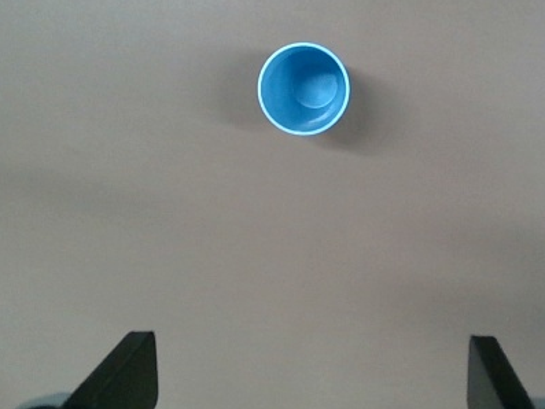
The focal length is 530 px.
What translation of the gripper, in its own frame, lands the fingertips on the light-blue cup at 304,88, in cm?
left 3.6 cm, then up 8.1 cm, then forward 40.7 cm
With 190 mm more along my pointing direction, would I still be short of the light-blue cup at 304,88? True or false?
true
